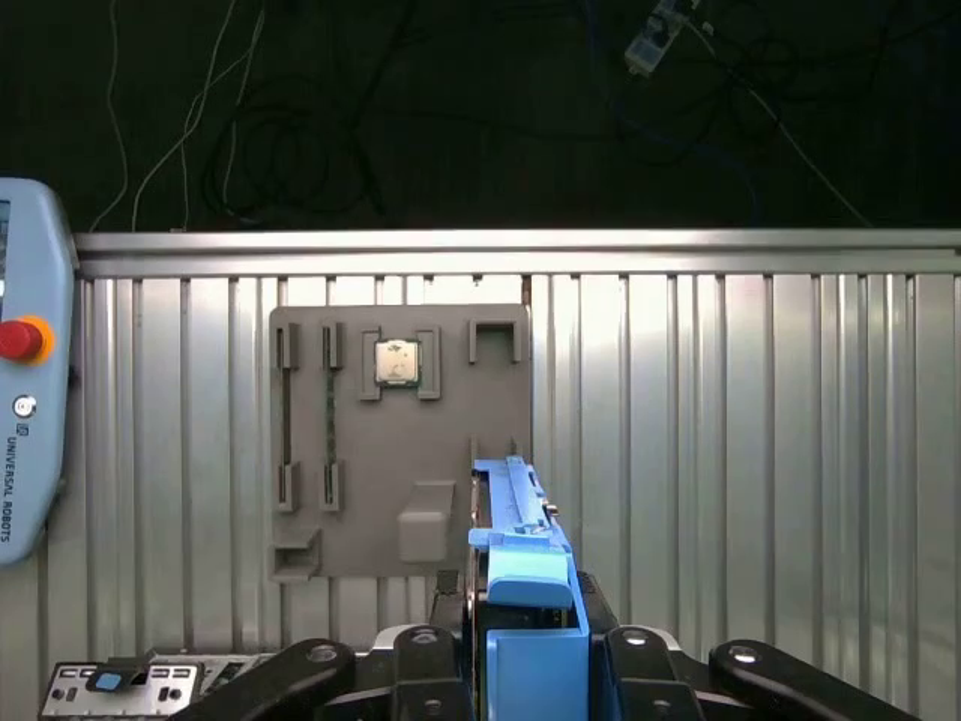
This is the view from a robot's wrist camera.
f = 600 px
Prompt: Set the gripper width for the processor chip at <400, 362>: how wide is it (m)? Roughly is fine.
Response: 0.03 m

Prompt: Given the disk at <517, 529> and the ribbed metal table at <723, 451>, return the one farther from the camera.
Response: the ribbed metal table

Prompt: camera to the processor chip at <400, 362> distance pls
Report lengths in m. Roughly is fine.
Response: 0.46 m

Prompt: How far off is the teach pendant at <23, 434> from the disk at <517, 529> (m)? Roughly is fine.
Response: 0.46 m

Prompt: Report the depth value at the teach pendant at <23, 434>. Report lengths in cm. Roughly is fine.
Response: 44 cm

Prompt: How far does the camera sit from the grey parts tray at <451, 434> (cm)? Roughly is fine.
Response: 47 cm

